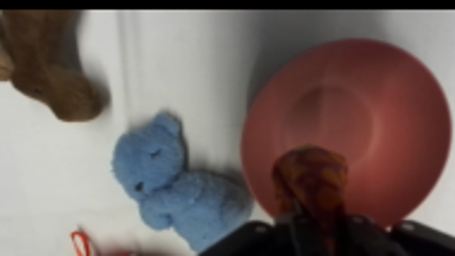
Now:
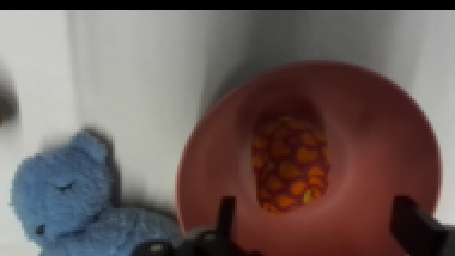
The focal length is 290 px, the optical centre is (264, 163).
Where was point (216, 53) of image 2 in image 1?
[261, 42]
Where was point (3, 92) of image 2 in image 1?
[99, 86]
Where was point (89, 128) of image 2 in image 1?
[165, 110]
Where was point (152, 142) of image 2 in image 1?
[212, 118]
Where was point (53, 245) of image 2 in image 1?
[150, 196]
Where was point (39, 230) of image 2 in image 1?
[138, 186]
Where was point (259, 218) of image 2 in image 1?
hidden
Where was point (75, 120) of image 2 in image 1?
[152, 105]
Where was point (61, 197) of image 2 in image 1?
[152, 161]
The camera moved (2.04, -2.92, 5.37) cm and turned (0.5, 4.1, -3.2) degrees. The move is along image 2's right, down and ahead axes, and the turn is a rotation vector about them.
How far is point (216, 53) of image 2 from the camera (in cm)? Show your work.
In image 1: (261, 42)
Lens distortion: small
Corrected for the turn = (261, 42) rotated by (-0.5, -4.1, 3.2) degrees = (247, 44)
Parallax in x = 247 - 216 = 31 px
Pixels from centre = 247 - 264 = -17 px
Depth = (focal length * move right - pixels from centre * move ahead) / parallax = (290 * 2.04 - (-17) * 5.37) / 31 = (591.6 - (-91.29)) / 31 = 682.89 / 31 = 22.0 cm
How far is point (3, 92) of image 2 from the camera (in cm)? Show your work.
In image 1: (99, 86)
Lens distortion: small
Corrected for the turn = (99, 86) rotated by (-0.5, -4.1, 3.2) degrees = (76, 75)
Parallax in x = 76 - 3 = 73 px
Pixels from centre = 76 - 264 = -188 px
Depth = (focal length * move right - pixels from centre * move ahead) / parallax = (290 * 2.04 - (-188) * 5.37) / 73 = (591.6 - (-1009.56)) / 73 = 1601.16 / 73 = 21.9 cm
